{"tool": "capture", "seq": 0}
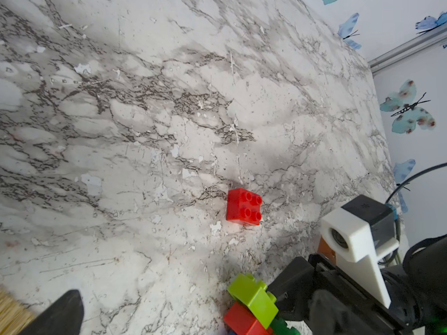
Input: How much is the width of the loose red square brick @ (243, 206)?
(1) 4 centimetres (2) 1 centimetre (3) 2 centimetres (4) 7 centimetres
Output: 1
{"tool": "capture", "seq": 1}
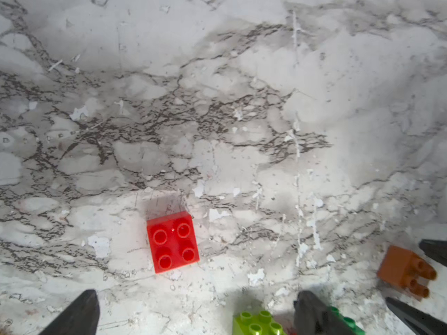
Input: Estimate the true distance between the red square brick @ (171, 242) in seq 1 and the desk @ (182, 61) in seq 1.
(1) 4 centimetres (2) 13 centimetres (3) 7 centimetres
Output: 2
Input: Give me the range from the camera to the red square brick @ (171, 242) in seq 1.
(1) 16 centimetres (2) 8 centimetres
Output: 1
